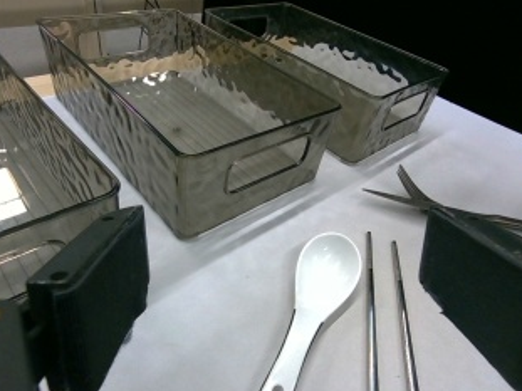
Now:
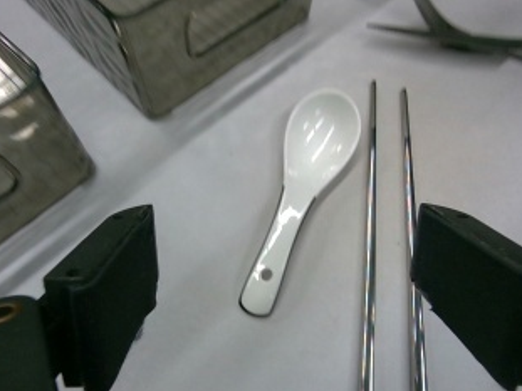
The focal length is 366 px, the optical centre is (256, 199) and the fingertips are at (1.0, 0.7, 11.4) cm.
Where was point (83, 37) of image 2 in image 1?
[138, 167]
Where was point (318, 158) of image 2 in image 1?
[325, 288]
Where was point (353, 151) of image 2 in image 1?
[355, 286]
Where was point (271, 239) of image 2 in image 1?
[282, 357]
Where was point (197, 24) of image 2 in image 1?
[236, 168]
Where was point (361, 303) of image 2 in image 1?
out of view
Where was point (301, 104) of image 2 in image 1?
[311, 241]
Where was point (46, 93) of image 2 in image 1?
[116, 201]
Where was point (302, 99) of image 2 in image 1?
[313, 238]
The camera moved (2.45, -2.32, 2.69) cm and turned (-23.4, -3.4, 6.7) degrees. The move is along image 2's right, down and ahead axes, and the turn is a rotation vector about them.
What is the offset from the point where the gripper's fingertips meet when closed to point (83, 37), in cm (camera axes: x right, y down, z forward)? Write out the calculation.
Same point in image 1: (138, 167)
Lens distortion: small
Without the rotation = (138, 167) rotated by (23.4, 3.4, -6.7) degrees = (136, 19)
Disparity in x = 136 - 83 = 53 px
Pixels from centre = 136 - 256 = -120 px
Depth = (focal length × move right - pixels from centre × move ahead) / disparity = (366 × 2.45 - (-120) × 2.69) / 53 = (896.7 - (-322.8)) / 53 = 1219.5 / 53 = 23.0 cm
Right of the camera ≈ -11.0 cm
Down from the camera ≈ -10.3 cm
Offset = (right, down, depth) - fingertips = (-11.0, -10.3, 23.0) - (1.0, 0.7, 11.4) = (-12.0, -11.0, 11.6) cm
If I closed now, would that point be between the fingertips? no
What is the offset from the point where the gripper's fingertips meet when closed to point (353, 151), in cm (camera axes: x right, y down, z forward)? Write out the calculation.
Same point in image 1: (355, 286)
Lens distortion: small
Without the rotation = (355, 286) rotated by (23.4, 3.4, -6.7) degrees = (379, 121)
Disparity in y = 121 - 151 = -30 px
Pixels from centre = 121 - 199 = -78 px
Depth = (focal length × move down - pixels from centre × move ahead) / disparity = (366 × (-2.32) - (-78) × 2.69) / (-30) = (-849.12 - (-209.82)) / (-30) = -639.3 / (-30) = 21.3 cm
Right of the camera = (x - centre x) × depth / focal length = (353 - 256) × 21.3 / 366 = 5.6 cm
Down from the camera = (y - centre y) × depth / focal length = (151 - 199) × 21.3 / 366 = -2.8 cm
Offset = (right, down, depth) - fingertips = (5.6, -2.8, 21.3) - (1.0, 0.7, 11.4) = (4.6, -3.5, 9.9) cm
If I closed now, would that point be between the fingertips? no
